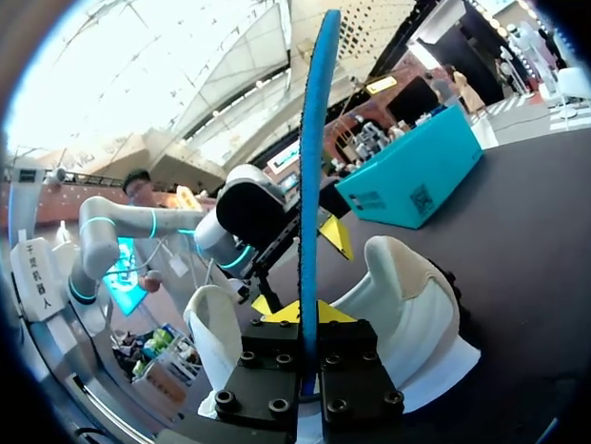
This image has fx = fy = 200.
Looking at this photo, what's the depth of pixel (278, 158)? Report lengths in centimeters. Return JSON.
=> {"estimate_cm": 733.9}
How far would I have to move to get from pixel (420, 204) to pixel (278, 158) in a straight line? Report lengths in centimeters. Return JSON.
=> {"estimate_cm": 747.2}
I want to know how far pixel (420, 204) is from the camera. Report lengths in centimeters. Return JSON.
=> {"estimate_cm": 30.8}
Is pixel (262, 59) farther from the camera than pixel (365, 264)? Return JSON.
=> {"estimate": true}
